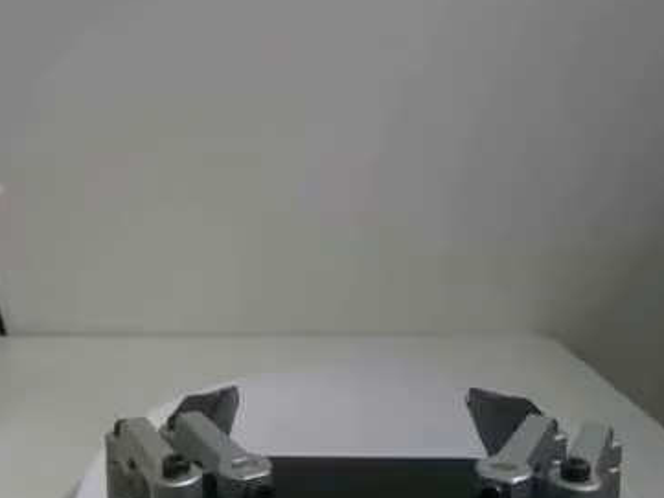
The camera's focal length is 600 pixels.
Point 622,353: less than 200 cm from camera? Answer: yes
